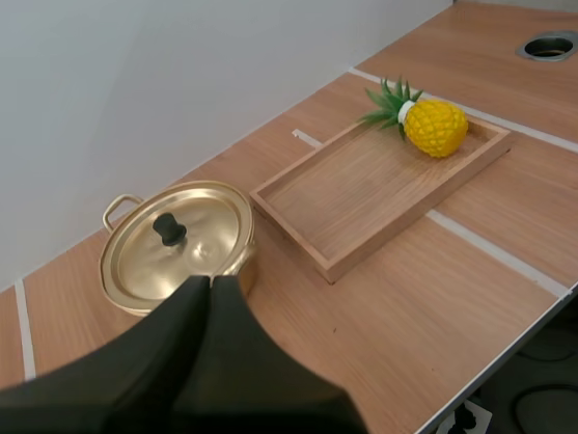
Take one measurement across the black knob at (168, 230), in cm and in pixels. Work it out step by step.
Physical span ≈ 3.4 cm
Edges: (156, 218), (180, 242)
Apparent span = sqrt((180 - 156)^2 + (242 - 218)^2) = 34 px
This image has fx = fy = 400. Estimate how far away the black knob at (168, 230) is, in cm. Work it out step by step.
Depth = focal length * physical span / apparent span = 400 * 3.4 / 34 = 40.0 cm
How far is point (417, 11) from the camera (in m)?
0.71
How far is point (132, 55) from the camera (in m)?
0.50
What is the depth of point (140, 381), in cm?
6.1
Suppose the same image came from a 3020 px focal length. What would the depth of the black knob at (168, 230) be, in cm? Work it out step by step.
Depth = focal length * physical span / apparent span = 3020 * 3.4 / 34 = 302.0 cm
